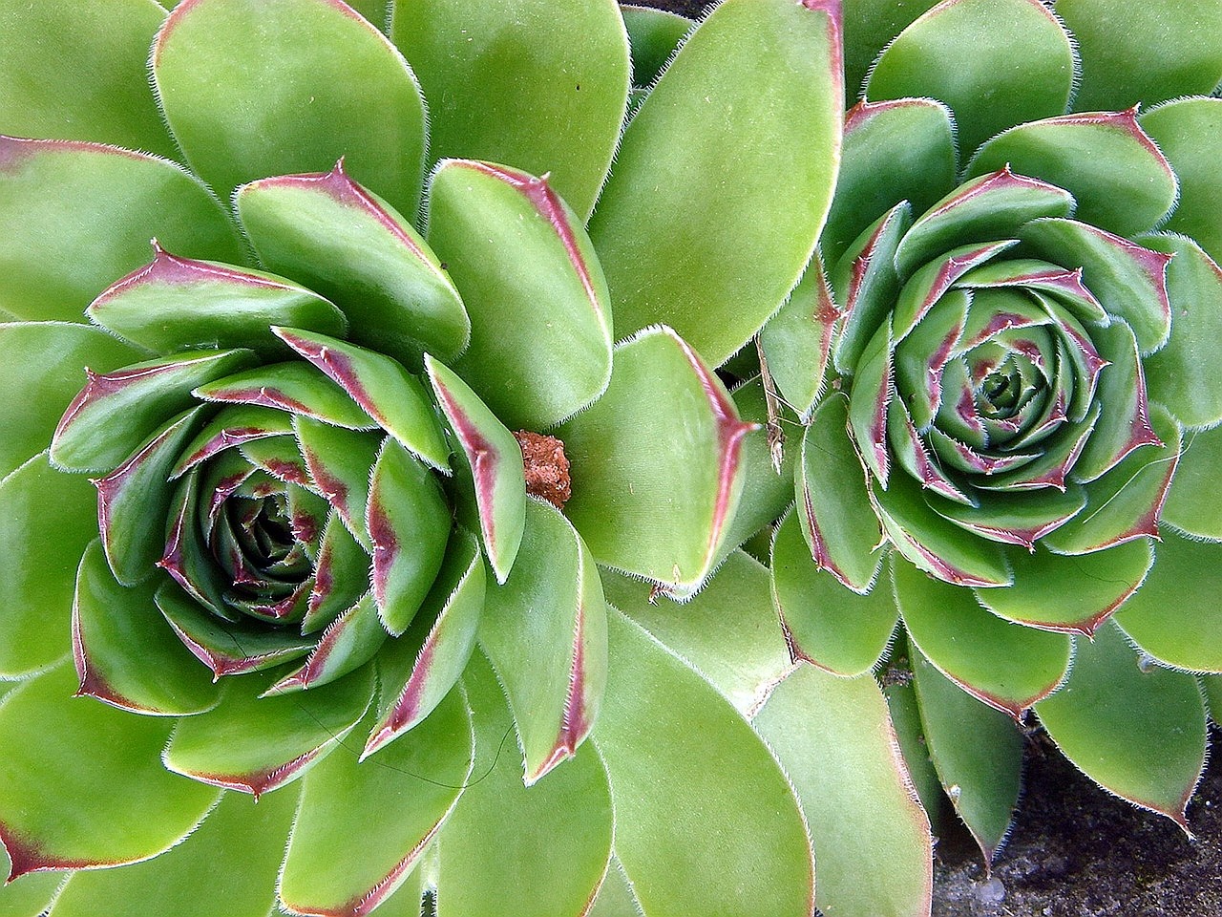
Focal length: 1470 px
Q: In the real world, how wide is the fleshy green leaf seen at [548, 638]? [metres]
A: It measures about 0.012 metres.
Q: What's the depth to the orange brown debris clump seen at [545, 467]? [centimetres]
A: Estimated at 15.2 centimetres.
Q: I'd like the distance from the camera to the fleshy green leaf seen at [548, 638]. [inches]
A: 5.6 inches or so.
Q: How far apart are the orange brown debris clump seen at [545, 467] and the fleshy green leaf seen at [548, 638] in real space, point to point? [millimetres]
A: Just about 19 millimetres.
